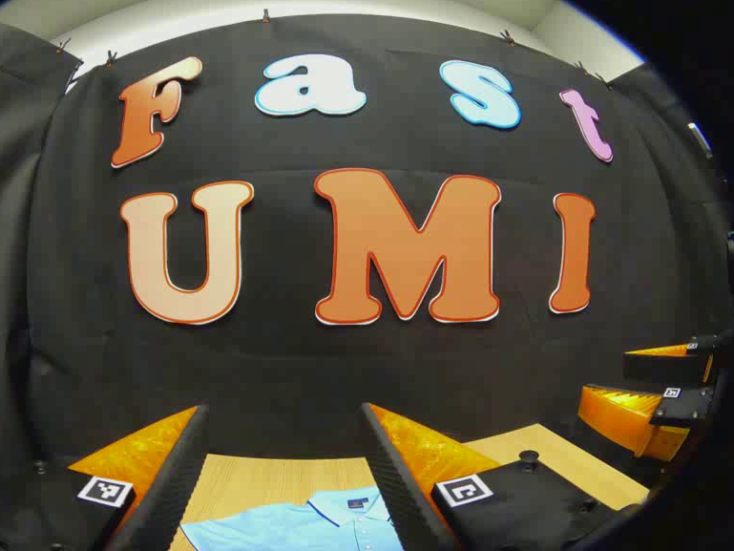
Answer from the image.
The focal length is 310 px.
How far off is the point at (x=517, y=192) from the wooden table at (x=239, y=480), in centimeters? ~91.9 cm.
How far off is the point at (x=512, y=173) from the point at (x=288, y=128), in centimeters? ~49.0 cm.
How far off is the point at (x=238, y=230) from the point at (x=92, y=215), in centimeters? ~40.6 cm.
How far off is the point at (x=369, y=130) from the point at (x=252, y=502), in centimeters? ~88.3 cm.
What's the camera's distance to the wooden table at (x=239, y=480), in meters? ~0.471 m.
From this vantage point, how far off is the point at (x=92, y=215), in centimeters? ~49.5 cm.
